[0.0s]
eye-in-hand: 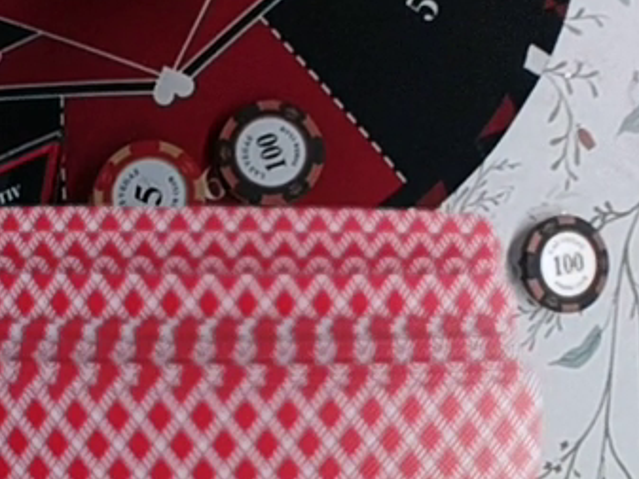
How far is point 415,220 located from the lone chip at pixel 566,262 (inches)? ~7.9 inches.
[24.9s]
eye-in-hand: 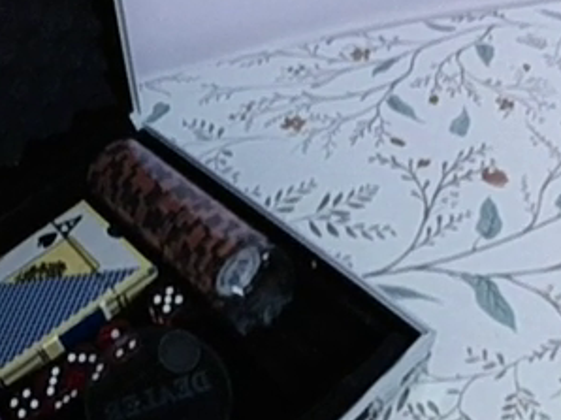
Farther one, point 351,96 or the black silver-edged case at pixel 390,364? Point 351,96.
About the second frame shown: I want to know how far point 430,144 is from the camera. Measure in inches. ~15.0 inches.
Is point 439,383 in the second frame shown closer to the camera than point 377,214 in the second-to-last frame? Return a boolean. False
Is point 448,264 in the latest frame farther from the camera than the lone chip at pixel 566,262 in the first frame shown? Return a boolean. True
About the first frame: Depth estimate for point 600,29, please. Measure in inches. ~10.6 inches.
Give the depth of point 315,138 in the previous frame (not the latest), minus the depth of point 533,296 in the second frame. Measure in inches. -2.4 inches.
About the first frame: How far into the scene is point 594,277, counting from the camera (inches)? ~9.9 inches.
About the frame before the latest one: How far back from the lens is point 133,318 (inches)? ~2.5 inches.
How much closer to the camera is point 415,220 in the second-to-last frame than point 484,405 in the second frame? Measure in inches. 7.5 inches.
